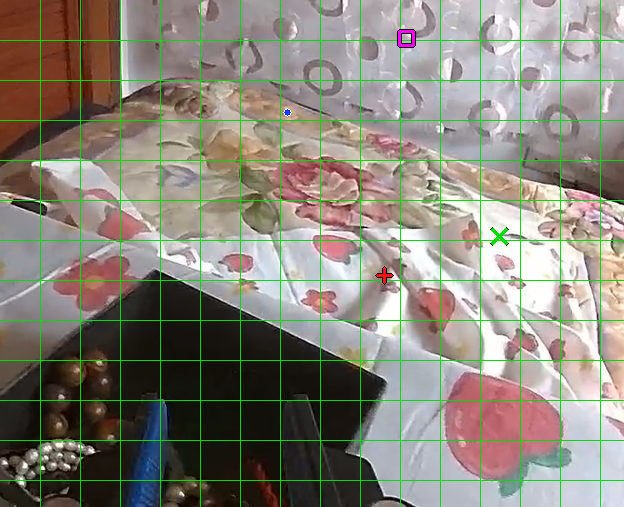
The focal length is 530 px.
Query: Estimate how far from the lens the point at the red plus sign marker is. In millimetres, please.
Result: around 820mm
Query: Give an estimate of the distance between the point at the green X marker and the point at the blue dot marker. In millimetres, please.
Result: around 632mm
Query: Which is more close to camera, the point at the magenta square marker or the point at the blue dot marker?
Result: the point at the blue dot marker
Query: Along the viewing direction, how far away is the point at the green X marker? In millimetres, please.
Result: around 988mm
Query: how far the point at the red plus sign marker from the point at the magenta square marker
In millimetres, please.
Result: around 1322mm
